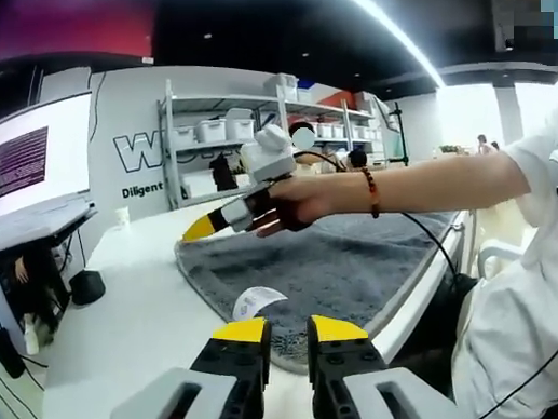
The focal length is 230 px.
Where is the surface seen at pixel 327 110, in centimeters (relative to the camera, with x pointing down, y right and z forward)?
(-168.1, 81.2, 357.0)

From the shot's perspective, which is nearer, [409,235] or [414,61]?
[409,235]

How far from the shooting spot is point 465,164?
0.23 m

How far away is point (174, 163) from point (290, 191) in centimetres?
209.7

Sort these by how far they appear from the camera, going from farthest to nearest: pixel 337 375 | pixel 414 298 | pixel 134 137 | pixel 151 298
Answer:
1. pixel 134 137
2. pixel 151 298
3. pixel 414 298
4. pixel 337 375

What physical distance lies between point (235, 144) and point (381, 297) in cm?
255.1

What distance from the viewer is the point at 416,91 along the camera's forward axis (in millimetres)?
4123

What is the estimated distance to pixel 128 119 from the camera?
7.120 ft

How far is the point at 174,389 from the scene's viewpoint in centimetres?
4.7

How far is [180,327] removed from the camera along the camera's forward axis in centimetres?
17.7

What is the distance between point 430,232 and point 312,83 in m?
4.42

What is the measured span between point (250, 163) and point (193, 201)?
84.96 inches

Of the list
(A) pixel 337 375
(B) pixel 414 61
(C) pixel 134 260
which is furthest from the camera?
(B) pixel 414 61

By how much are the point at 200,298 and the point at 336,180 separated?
0.729ft

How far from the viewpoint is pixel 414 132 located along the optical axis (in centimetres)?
459.6

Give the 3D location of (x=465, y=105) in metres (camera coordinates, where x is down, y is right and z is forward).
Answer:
(-2.417, 4.188, 3.463)

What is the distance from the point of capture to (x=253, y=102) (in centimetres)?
273.5

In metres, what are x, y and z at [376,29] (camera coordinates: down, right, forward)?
(-2.613, 1.367, 2.309)

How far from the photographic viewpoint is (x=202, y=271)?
28.7cm

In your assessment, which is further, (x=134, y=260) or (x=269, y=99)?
(x=269, y=99)

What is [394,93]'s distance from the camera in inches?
176.52

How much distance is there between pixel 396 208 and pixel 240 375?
28.0 centimetres

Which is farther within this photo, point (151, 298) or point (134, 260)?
point (134, 260)
